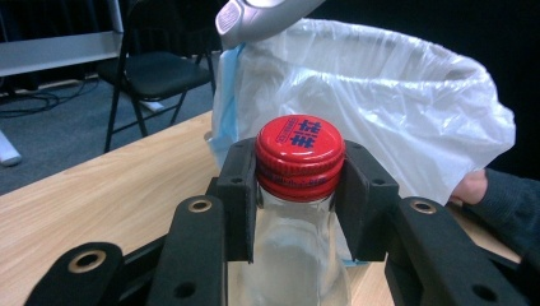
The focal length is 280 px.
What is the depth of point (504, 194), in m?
0.371
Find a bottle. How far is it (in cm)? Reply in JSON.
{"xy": [302, 258], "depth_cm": 9.4}
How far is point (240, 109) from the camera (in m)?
0.212
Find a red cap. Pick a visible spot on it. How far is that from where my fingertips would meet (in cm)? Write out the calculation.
Where the fingertips would meet: pixel (293, 171), depth ≈ 11.4 cm
Red cap: pixel (298, 143), depth ≈ 9.2 cm
Ahead = object depth - fingertip depth = 9.2 - 11.4 = -2.2 cm
Right of the fingertips ≈ 0.0 cm
Down from the fingertips ≈ -1.1 cm
Total distance = √(ahead² + right² + down²) = √((-2.2)² + 0.0² + (-1.1)²) = 2.5 cm
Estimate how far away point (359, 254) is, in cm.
8.3
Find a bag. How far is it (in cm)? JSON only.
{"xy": [404, 93], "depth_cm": 17.7}
